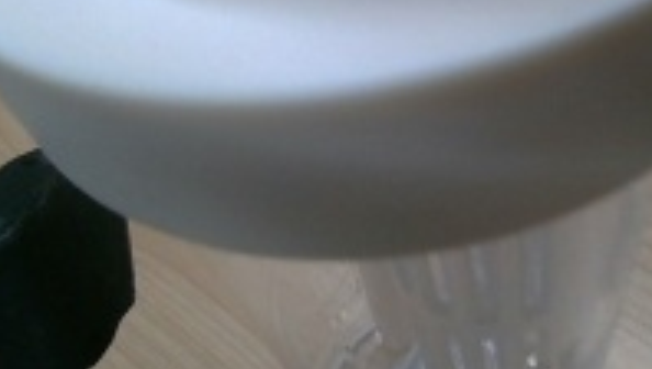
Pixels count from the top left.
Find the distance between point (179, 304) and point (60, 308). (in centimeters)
15.5 centimeters

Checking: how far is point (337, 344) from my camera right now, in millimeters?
209 millimeters

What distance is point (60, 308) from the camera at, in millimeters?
78 millimeters

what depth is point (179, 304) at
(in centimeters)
23.0 centimeters

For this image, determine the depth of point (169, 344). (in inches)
8.8 inches

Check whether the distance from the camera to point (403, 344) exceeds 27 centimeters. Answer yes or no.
no

